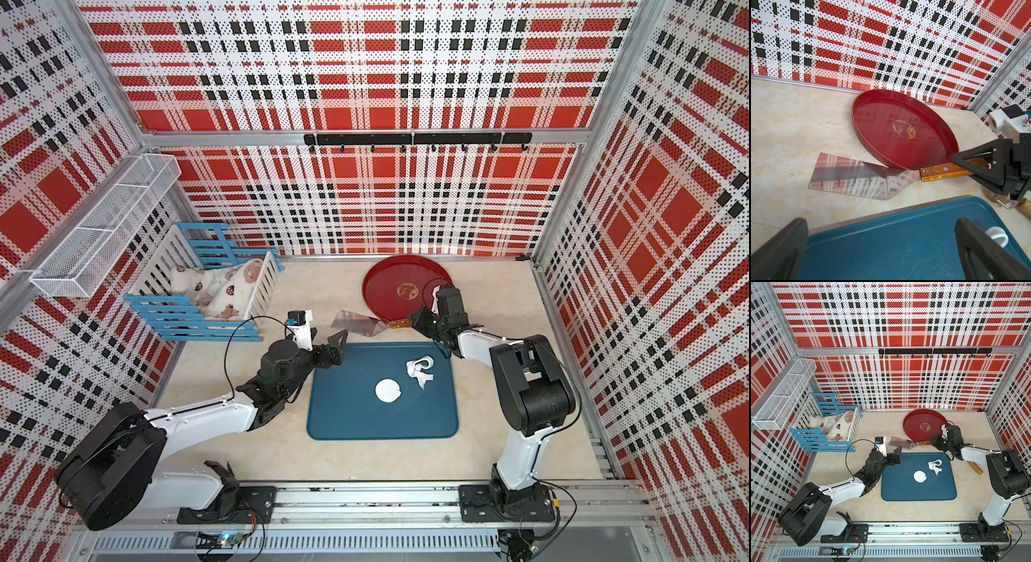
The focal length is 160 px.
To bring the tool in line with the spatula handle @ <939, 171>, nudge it right.
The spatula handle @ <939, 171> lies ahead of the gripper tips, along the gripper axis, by 6 inches.
